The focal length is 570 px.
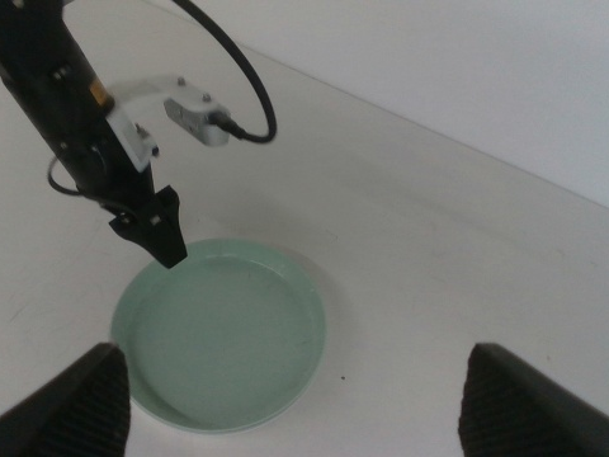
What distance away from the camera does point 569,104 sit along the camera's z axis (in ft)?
1.964

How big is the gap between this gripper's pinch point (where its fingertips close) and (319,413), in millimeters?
385

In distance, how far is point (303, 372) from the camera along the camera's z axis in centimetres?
49.7

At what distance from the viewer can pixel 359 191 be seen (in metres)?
0.633

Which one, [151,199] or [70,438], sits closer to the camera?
[70,438]

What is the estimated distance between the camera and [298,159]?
0.655 m

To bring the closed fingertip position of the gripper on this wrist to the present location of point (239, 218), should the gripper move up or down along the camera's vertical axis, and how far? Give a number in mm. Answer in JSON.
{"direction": "up", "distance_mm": 41}

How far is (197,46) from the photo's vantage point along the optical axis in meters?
0.769

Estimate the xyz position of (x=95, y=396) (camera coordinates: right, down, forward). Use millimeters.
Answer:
(-35, 28, 94)

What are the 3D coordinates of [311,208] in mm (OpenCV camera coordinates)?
(7, -21, 614)

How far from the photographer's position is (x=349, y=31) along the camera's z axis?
69.5 cm

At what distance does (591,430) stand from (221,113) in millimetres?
389

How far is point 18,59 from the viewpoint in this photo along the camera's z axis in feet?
1.100

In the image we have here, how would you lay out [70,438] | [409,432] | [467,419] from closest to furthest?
[70,438] → [467,419] → [409,432]

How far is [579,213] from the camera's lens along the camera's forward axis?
631 mm

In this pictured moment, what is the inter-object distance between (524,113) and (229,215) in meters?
0.335

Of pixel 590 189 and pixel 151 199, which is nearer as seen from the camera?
pixel 151 199

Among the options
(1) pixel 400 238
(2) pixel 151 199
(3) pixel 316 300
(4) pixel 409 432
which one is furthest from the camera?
(1) pixel 400 238

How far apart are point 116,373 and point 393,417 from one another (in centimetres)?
42.0

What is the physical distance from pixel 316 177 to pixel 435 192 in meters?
0.131

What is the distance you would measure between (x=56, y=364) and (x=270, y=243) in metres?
0.230

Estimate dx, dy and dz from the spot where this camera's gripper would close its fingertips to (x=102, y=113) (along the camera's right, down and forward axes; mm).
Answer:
(-138, -110, 268)

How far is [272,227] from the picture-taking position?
1.955 feet

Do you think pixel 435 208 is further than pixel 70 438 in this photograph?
Yes

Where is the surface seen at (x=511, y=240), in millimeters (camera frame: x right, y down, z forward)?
(212, 12, 605)

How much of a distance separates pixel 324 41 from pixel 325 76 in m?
0.050

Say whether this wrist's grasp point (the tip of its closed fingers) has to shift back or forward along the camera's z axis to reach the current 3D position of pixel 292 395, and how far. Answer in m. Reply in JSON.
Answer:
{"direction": "forward", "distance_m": 0.353}
